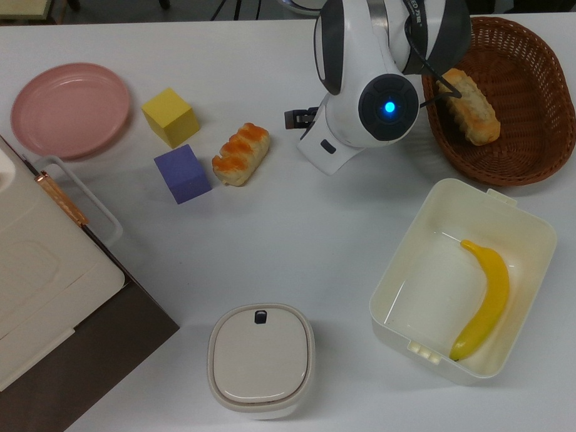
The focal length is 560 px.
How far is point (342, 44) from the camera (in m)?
0.612
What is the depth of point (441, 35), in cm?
63.2
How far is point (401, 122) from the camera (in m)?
0.607
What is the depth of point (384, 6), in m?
0.616
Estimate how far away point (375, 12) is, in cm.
61.2
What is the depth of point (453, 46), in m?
0.642
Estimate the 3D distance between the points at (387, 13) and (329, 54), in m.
0.077
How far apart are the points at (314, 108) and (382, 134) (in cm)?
27.0
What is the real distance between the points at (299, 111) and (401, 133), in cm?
24.8
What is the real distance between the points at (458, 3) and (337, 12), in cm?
14.0
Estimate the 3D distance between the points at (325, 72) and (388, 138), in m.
0.106
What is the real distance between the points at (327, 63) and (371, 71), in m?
0.064
